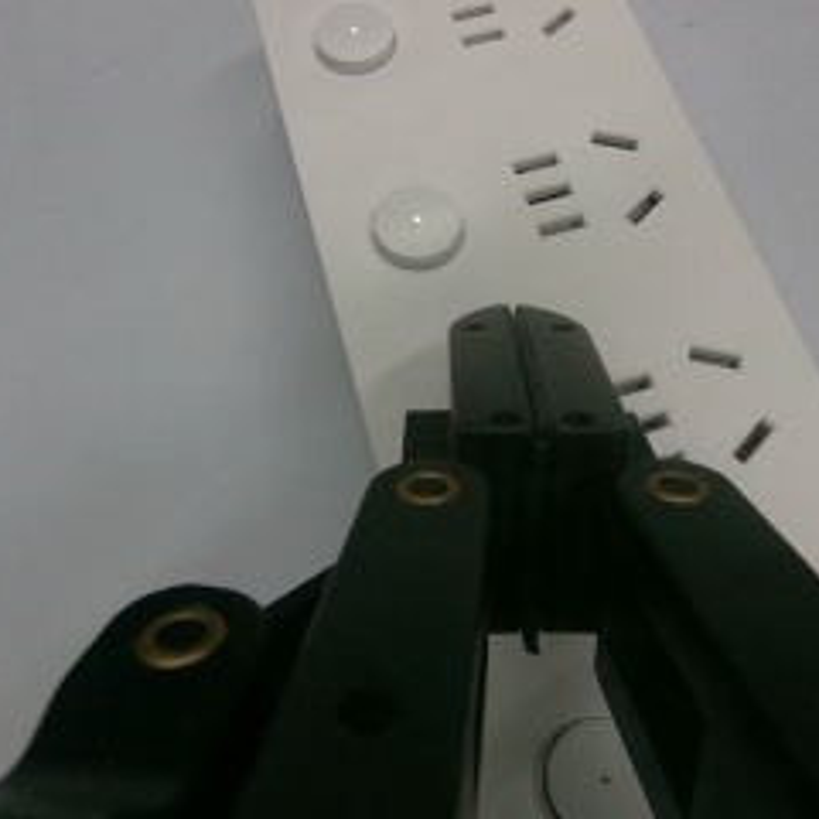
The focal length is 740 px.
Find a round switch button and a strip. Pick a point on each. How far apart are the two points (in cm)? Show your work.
Round switch button: pixel (418, 223), depth ≈ 12.1 cm
Strip: pixel (489, 117), depth ≈ 13.0 cm
Gap across the image ≈ 2.4 cm
Depth gap = 13.0 - 12.1 = 0.9 cm
Straight-line distance = √(gap across the image² + depth gap²) = √(2.4² + 0.9²) = 2.6 cm
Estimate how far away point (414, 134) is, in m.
0.129
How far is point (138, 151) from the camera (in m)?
0.163
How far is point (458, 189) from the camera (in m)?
0.125
